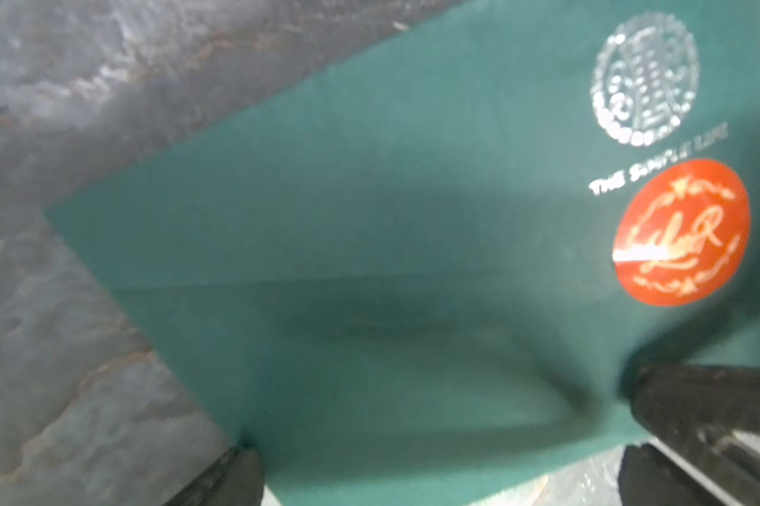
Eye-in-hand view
[request] To slide the round red seal to the nearest side edge of the photo, which way should it move, left or right?
[reply] right
[request] If the dark green paper envelope is dragged toward the round red seal, which side of the dark green paper envelope trails, left or right?
[reply] left
